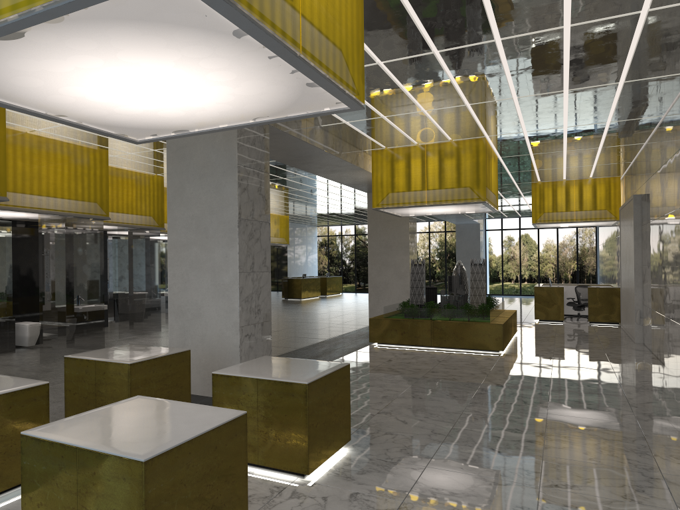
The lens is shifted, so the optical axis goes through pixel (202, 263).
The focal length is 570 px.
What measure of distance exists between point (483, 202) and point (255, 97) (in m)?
12.1

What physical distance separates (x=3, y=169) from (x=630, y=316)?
1988 centimetres

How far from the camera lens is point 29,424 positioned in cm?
639

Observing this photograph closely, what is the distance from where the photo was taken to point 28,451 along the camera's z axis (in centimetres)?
457

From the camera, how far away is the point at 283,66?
4.71 metres

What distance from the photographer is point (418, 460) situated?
720cm

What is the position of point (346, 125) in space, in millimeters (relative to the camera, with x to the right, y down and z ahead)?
(3530, -3382, 13842)

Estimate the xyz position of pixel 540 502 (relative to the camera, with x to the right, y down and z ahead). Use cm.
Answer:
(352, 249, 591)

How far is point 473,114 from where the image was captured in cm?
1315

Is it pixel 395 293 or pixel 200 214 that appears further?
pixel 395 293

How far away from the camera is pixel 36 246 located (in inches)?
715

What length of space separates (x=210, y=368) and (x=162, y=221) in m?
11.4

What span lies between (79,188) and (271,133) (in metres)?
5.96

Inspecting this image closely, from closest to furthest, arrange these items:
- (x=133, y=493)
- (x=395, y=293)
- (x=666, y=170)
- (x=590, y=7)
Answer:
(x=133, y=493)
(x=590, y=7)
(x=666, y=170)
(x=395, y=293)

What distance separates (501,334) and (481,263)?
335 cm

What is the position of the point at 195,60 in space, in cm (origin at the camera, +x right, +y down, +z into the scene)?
(-5, -163, 454)

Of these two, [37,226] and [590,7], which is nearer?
[590,7]

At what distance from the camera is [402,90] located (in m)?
11.1

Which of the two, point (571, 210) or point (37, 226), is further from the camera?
point (571, 210)

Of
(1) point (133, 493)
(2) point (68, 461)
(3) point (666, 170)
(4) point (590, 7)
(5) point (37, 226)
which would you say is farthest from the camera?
(5) point (37, 226)

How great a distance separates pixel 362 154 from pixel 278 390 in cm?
1209

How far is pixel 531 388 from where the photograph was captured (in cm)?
1124

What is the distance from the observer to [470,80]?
34.6 feet
